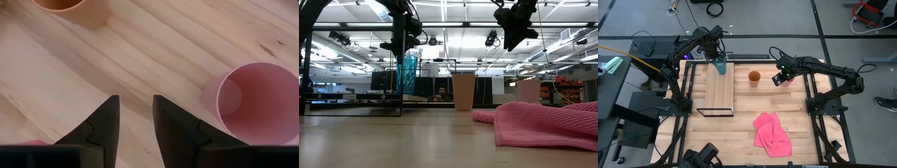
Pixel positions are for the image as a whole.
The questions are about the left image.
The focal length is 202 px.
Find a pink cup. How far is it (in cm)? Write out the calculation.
Location: (261, 104)
Opposite edges: (232, 70), (292, 138)
Span in the image = sqrt((292 - 232)^2 + (138 - 70)^2) = 91 px
Actual span ≈ 10.4 cm
Depth = focal length * actual span / span in the image = 202 * 10.4 / 91 = 23.1 cm
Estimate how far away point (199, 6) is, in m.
0.31
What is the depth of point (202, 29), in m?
0.31
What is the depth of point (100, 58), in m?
0.33
